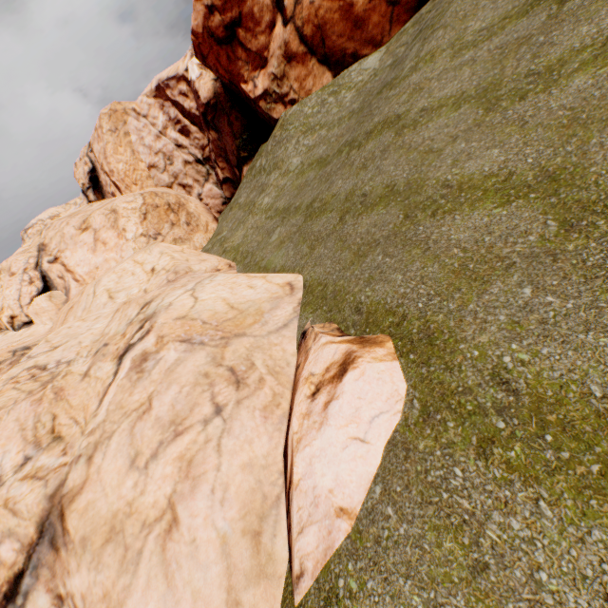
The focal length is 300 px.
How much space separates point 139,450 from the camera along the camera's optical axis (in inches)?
230

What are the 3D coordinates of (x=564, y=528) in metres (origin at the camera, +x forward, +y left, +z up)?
(2.53, -2.17, -1.87)

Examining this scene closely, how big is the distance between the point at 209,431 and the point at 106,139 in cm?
6908

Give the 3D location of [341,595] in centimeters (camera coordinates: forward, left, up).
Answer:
(321, -40, -308)

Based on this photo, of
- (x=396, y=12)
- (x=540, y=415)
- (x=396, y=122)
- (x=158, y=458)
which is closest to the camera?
(x=540, y=415)

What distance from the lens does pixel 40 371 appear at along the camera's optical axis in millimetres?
9930

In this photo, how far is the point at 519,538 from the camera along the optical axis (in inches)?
104

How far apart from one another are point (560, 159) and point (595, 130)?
0.56 m

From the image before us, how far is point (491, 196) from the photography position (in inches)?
205

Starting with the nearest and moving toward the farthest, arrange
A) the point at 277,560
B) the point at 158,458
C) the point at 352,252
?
1. the point at 277,560
2. the point at 158,458
3. the point at 352,252

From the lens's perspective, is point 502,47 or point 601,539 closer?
point 601,539

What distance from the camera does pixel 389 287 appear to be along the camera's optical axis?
568 cm

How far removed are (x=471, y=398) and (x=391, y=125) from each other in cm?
964

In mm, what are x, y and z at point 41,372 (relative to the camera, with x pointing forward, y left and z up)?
(9836, 8499, -2228)

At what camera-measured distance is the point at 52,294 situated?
25844 mm

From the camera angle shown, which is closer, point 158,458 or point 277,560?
point 277,560

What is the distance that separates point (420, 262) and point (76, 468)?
7.88m

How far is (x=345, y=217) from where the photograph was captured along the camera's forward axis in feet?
30.0

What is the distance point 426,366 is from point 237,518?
3566mm

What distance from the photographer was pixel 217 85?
31312 mm

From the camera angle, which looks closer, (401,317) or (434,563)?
(434,563)

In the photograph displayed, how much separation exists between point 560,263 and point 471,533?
3.23 meters

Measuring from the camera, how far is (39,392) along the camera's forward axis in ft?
28.1
